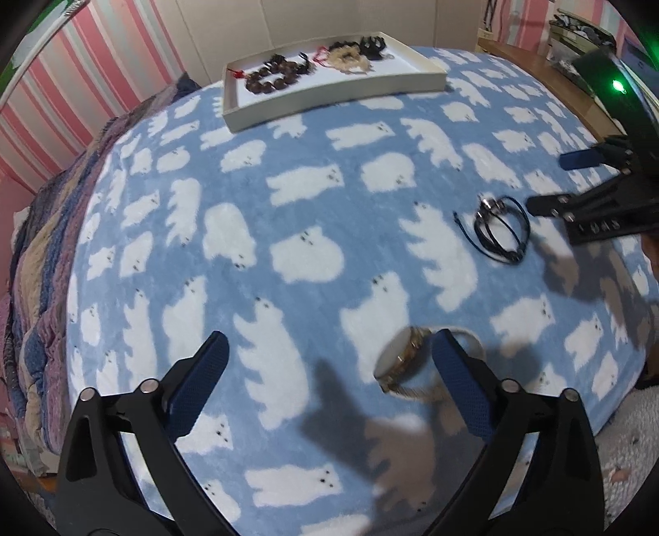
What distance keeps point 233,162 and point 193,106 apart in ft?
0.73

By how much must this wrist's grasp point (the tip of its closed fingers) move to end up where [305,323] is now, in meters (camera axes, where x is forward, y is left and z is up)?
(0.058, 0.018, -0.011)

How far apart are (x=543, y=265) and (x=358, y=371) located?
20.3 cm

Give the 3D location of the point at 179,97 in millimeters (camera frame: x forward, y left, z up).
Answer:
(789, 652, 720)

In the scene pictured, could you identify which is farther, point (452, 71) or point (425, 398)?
point (452, 71)

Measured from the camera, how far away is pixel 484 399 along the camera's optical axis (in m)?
0.06

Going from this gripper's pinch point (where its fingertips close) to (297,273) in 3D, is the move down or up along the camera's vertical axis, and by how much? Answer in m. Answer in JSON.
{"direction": "up", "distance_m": 0.027}

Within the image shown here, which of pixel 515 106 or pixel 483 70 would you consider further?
pixel 483 70

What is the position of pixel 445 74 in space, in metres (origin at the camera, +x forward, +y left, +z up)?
(0.270, -0.173, 0.280)

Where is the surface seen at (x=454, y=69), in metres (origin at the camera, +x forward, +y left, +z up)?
(0.331, -0.234, 0.362)

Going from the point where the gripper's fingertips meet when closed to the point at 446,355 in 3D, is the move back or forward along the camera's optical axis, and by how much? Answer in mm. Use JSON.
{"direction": "back", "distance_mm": 35}

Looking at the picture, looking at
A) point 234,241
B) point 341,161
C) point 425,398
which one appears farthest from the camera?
point 341,161

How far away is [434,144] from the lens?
25.3 cm

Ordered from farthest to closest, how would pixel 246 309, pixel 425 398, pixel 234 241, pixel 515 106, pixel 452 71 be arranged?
pixel 452 71
pixel 515 106
pixel 234 241
pixel 246 309
pixel 425 398

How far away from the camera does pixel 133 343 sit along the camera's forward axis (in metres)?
0.19

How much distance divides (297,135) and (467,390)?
29.5 centimetres

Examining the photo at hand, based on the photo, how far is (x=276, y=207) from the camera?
23.5 cm

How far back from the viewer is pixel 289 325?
18.9cm

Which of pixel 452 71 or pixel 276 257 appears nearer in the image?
pixel 276 257

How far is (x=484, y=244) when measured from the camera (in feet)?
0.64

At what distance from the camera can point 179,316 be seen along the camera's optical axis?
198 mm

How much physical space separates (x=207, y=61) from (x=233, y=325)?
116.5cm

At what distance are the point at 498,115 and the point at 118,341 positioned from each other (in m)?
0.57

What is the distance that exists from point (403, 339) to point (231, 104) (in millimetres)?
388

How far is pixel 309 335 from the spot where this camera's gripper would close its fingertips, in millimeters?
59

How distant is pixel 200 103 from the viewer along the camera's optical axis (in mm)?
345

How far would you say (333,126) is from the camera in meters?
0.28
